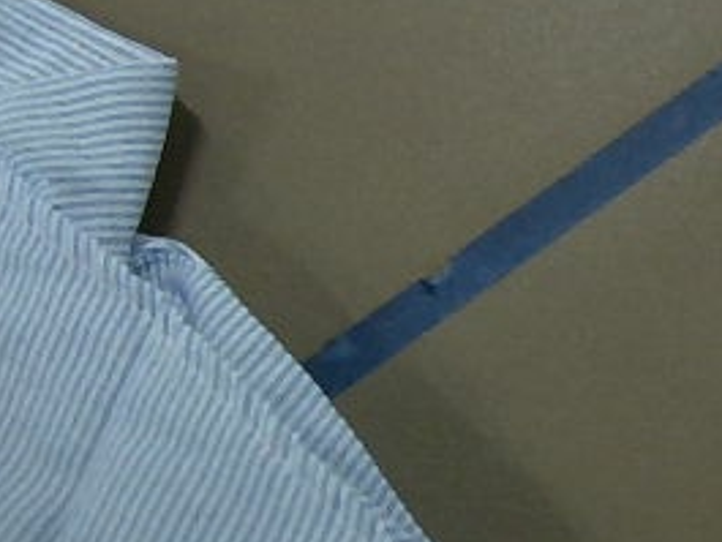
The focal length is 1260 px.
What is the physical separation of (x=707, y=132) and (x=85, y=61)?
5.21 inches

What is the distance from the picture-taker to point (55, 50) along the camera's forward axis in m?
0.28

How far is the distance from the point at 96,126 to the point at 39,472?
71 mm

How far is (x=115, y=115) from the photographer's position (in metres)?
0.27

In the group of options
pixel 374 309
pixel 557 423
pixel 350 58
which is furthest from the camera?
pixel 350 58

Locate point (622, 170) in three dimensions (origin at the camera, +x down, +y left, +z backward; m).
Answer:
(-0.019, -0.048, -0.228)

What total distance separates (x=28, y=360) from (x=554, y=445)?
0.10 metres

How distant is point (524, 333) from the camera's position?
0.22 m

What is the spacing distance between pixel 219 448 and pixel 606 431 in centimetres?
6.9

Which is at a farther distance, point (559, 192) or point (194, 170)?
point (194, 170)

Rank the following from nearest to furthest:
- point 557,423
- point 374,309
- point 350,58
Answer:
point 557,423 < point 374,309 < point 350,58

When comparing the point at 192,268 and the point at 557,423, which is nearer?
the point at 557,423

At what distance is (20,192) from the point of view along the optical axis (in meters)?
0.26

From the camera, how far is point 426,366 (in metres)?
0.23

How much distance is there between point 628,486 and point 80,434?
0.329 ft

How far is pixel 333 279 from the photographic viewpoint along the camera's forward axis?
244 millimetres

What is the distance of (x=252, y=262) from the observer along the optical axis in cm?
25.2

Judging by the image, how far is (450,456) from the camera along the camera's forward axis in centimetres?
22.2

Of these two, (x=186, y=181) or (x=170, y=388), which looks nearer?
(x=170, y=388)

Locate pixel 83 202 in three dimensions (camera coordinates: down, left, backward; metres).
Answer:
(-0.013, 0.054, -0.260)

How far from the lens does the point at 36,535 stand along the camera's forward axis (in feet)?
0.77

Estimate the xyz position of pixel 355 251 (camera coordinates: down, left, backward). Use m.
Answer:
(-0.004, 0.001, -0.244)
